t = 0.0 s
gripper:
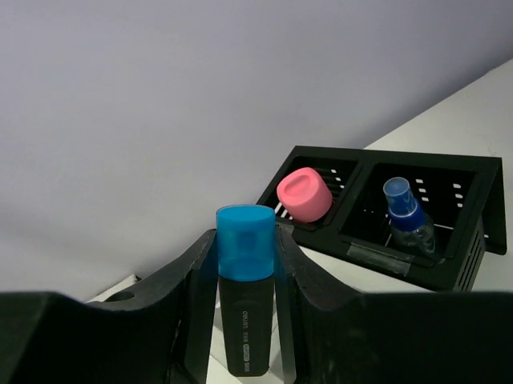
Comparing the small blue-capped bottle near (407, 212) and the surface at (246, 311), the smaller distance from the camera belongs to the surface at (246, 311).
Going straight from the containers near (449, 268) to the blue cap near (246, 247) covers 5.2 inches.
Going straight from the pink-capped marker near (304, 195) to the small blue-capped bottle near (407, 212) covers 3.2 inches.
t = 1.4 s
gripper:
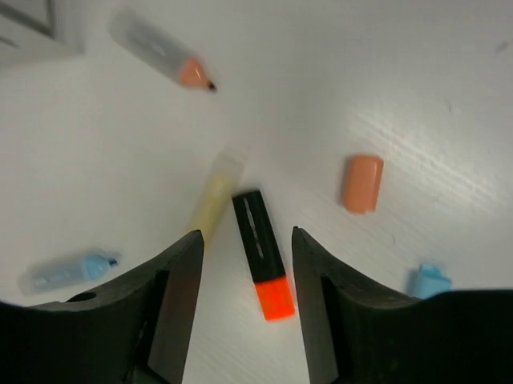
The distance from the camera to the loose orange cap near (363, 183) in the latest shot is 8.9 inches.
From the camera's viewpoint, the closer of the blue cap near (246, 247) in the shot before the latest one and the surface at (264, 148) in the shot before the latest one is the blue cap near (246, 247) in the shot before the latest one.
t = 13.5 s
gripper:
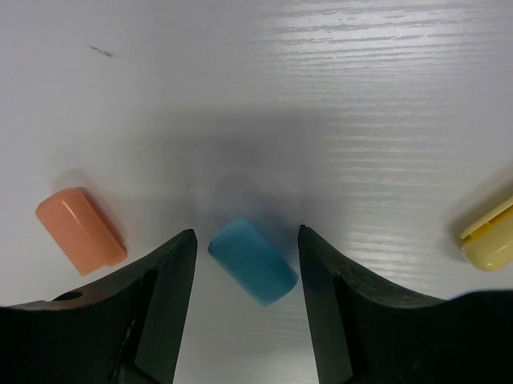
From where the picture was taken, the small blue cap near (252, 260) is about 5.7 inches away.
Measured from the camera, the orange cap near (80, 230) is 5.7 inches away.
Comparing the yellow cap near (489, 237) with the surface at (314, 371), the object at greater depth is the surface at (314, 371).
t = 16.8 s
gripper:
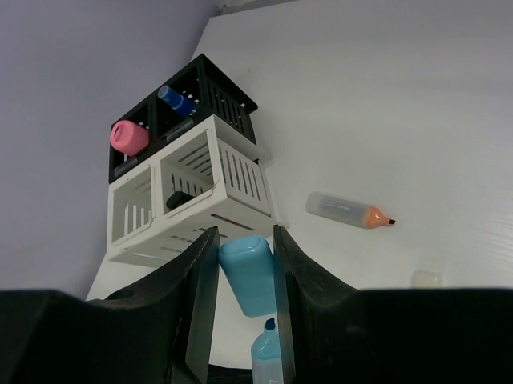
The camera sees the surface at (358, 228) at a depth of 13.7 inches.
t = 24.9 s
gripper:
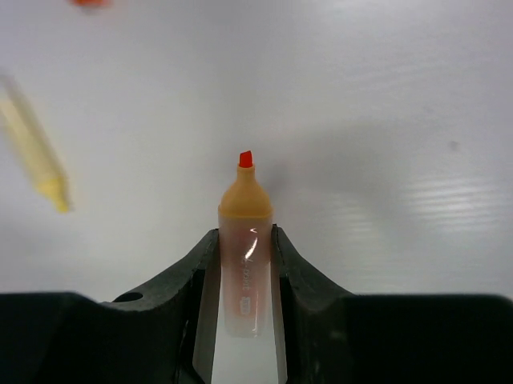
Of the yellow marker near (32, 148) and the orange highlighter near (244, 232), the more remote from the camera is the yellow marker.
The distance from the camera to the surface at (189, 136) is 7.9 inches.
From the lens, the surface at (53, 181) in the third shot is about 6.3 inches away.
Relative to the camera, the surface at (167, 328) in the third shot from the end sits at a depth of 3.9 inches.
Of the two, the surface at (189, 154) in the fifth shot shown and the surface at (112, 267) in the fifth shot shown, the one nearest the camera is the surface at (189, 154) in the fifth shot shown.
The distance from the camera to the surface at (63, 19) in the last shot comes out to 7.6 inches.
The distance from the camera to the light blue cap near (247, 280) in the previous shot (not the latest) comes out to 5.6 inches.
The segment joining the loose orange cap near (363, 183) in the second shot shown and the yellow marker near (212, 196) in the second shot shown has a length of 4.6 inches.
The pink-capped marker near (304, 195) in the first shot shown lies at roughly 10.5 inches from the camera.
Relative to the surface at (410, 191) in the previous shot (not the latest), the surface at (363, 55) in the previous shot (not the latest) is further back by 3.6 inches.
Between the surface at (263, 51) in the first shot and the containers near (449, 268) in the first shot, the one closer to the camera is the containers near (449, 268) in the first shot.
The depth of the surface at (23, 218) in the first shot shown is 18.2 inches.
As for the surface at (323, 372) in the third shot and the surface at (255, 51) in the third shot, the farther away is the surface at (255, 51) in the third shot.
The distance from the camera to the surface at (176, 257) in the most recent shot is 9.4 inches.
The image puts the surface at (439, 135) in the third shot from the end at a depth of 5.2 inches.
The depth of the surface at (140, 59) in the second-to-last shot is 23.7 inches.
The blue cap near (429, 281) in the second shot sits 8.9 inches from the camera.
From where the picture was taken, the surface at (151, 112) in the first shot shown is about 16.0 inches away.
